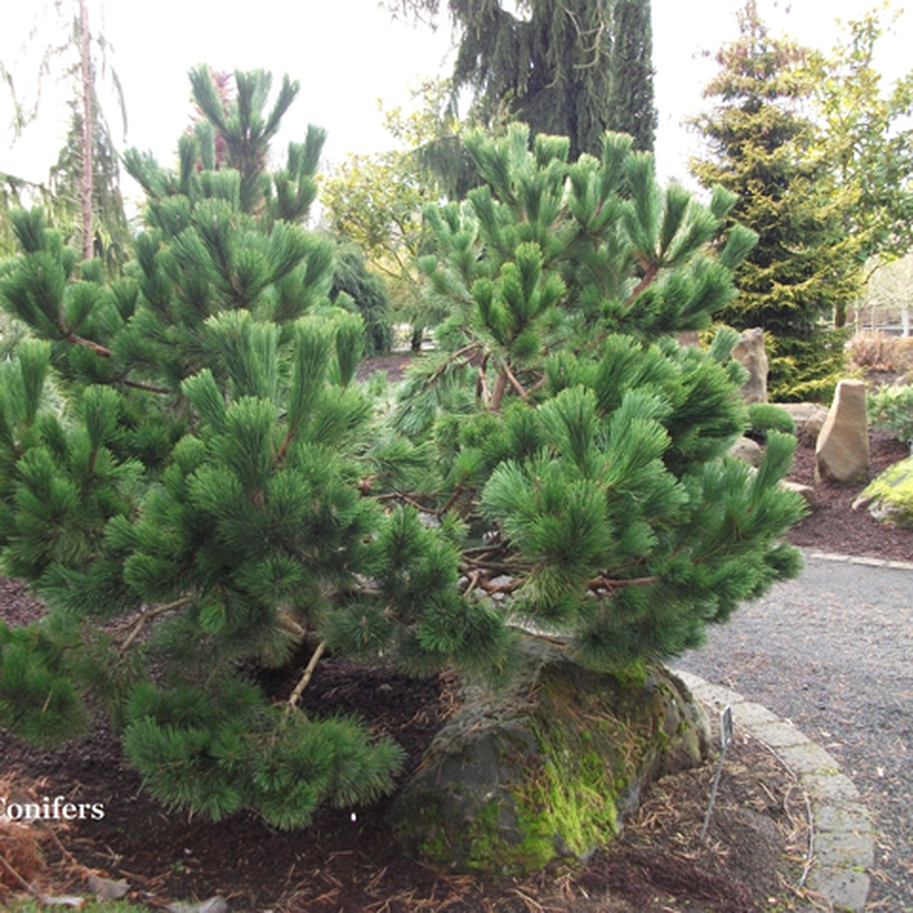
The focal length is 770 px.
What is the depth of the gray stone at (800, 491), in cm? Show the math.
Opposite edges: (783, 479), (816, 508)
Real size ≈ 41.8 cm
Size in pixels = √((816 − 783)² + (508 − 479)²) = 44 px
Distance from the camera = focal length × real size ÷ size in pixels = 770 × 41.8 ÷ 44 = 731.5 cm
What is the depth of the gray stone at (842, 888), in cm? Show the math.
Opposite edges: (806, 886), (870, 886)
Real size ≈ 18.4 cm
Size in pixels = 870 − 806 = 64 px
Distance from the camera = focal length × real size ÷ size in pixels = 770 × 18.4 ÷ 64 = 221.4 cm
